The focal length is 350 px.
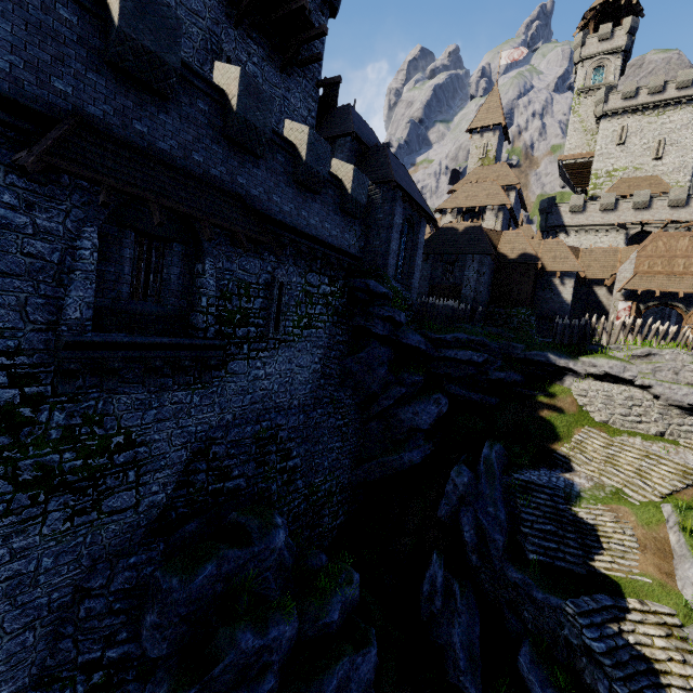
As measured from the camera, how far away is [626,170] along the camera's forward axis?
4344 centimetres

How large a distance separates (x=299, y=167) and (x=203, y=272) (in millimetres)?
5216

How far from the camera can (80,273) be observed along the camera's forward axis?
7.79 m

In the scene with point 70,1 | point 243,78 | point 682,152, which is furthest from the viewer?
point 682,152

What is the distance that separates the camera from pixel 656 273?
2658 centimetres

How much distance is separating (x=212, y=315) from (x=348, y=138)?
15.3 meters

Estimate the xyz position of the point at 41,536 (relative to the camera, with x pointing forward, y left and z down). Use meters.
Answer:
(8.06, 7.09, 4.42)

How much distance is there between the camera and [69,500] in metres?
8.43

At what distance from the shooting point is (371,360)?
18391mm

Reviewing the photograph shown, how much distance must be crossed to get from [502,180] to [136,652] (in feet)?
138

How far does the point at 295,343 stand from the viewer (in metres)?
14.5

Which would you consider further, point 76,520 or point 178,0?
point 178,0

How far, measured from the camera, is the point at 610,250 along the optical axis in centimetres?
3166

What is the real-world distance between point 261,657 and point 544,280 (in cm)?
3237

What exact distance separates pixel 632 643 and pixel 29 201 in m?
21.1

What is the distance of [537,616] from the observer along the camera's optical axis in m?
12.9

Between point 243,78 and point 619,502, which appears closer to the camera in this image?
point 243,78

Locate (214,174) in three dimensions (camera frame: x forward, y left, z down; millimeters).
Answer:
(9938, 3773, -4922)

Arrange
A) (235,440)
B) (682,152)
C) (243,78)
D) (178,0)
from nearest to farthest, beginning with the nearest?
(243,78) → (235,440) → (178,0) → (682,152)

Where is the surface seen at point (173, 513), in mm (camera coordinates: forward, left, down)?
(10695, 5331, 5164)

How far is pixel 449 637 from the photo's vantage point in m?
13.8

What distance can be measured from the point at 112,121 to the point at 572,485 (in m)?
22.2

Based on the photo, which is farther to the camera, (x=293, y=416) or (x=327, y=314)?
(x=327, y=314)
